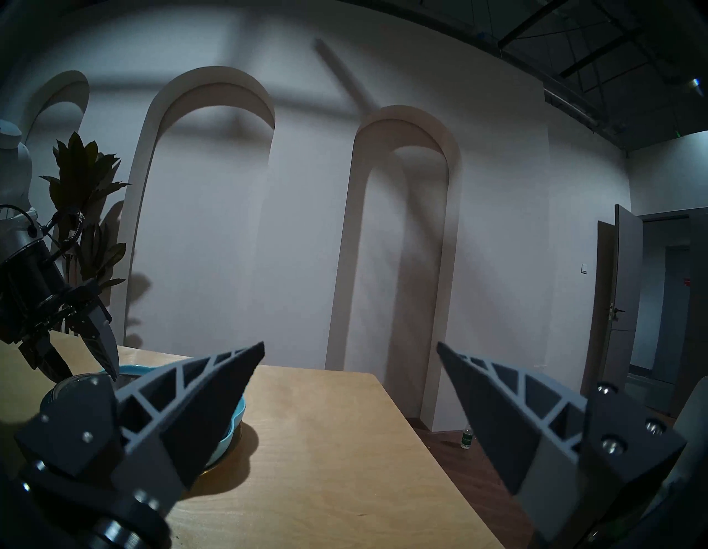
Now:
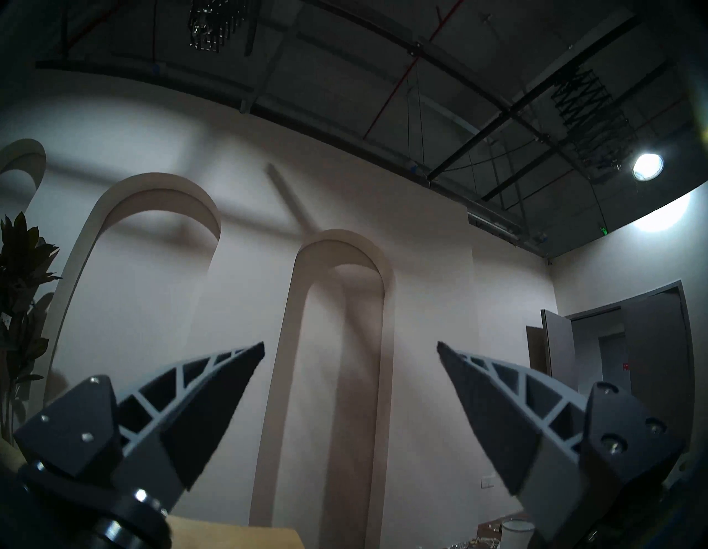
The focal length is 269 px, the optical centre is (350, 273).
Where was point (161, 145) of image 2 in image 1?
[202, 40]
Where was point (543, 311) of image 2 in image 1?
[617, 207]
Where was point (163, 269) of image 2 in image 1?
[226, 164]
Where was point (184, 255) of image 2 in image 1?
[243, 148]
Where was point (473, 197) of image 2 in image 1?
[550, 72]
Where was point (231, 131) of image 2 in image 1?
[272, 12]
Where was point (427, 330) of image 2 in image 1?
[492, 220]
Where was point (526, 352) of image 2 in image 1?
[594, 251]
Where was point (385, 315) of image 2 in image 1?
[449, 200]
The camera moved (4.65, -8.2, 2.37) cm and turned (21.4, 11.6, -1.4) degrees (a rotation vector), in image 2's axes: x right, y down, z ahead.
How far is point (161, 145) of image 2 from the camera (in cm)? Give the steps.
Match in image 1: (202, 40)
Lens distortion: too large to triangulate
Depth ≈ 166.2 cm
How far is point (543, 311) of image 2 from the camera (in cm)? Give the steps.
Match in image 1: (617, 207)
Lens distortion: too large to triangulate
Depth ≈ 282.2 cm
